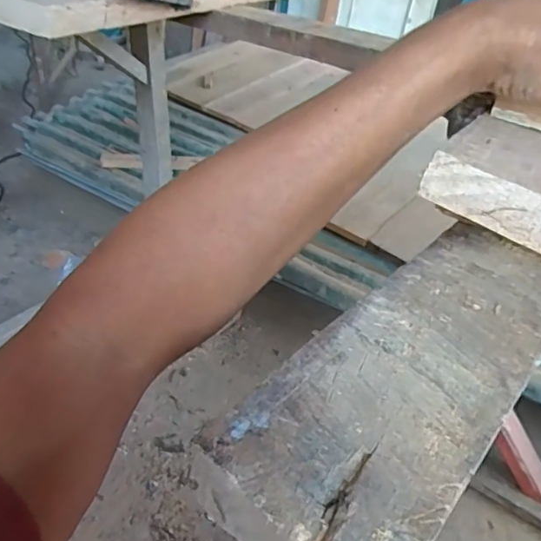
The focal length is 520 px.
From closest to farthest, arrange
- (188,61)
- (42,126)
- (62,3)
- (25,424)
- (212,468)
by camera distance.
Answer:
(212,468), (25,424), (62,3), (42,126), (188,61)

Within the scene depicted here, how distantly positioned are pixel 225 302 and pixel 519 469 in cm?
107.9

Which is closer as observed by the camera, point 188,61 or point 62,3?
point 62,3

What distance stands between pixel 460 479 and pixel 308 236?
147mm

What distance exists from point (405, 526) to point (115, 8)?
1.957 feet

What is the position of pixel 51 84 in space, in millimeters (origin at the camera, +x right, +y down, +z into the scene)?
(-1114, -947, 2528)

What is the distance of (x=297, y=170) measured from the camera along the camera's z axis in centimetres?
26.7

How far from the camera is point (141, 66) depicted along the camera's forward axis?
1179mm

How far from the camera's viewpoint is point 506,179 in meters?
0.265

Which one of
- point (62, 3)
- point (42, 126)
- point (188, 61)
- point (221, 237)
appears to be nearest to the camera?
point (221, 237)

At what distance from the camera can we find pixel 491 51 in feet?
0.885

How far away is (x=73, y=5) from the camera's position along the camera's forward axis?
0.526 meters

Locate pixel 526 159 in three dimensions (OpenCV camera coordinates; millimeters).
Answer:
(140, -62, 292)

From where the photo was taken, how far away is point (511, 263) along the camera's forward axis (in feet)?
1.090

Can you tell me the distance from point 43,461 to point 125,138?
179.8 centimetres

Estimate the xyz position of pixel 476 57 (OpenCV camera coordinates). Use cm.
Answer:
(10.6, -11.0, 27.0)

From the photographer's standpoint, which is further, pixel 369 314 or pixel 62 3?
pixel 62 3

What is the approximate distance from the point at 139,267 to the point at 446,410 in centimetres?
15.6

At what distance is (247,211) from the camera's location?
0.861ft

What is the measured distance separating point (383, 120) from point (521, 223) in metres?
0.087

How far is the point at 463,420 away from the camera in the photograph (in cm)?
22.5

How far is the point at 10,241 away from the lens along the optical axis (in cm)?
173.3
